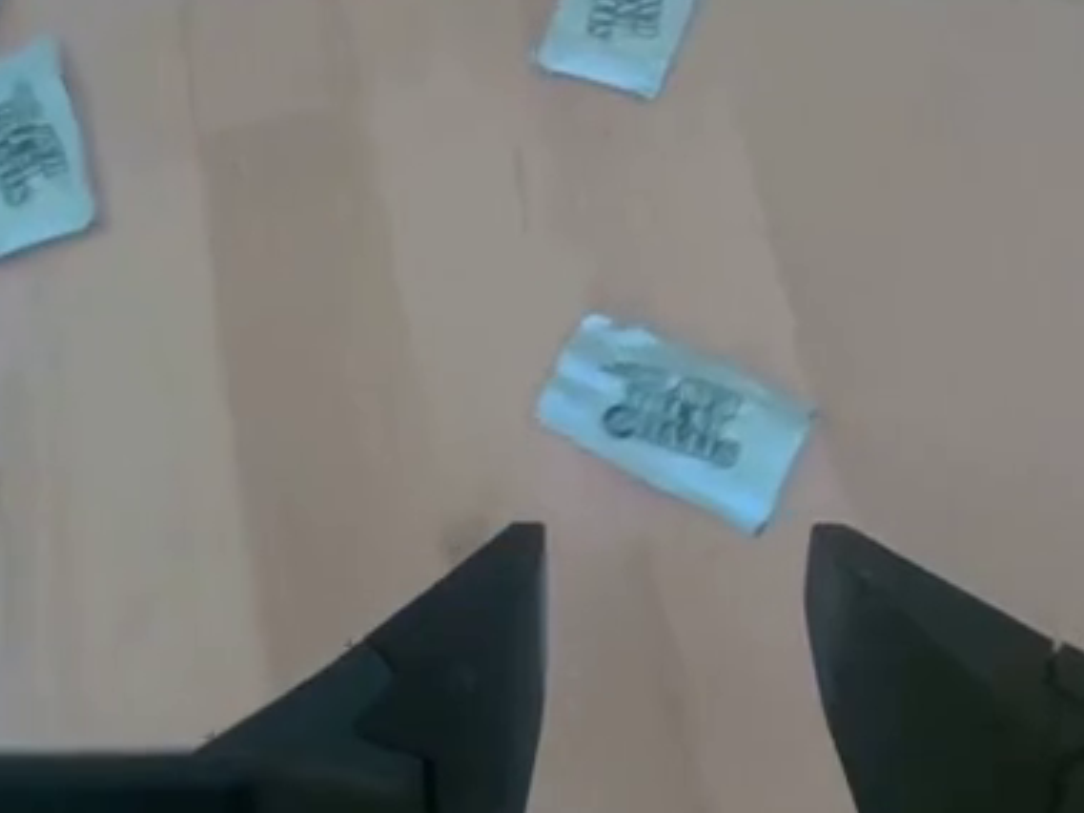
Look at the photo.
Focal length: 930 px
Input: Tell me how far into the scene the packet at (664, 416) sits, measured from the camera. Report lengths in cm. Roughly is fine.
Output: around 23 cm
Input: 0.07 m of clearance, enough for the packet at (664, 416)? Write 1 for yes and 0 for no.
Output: 1
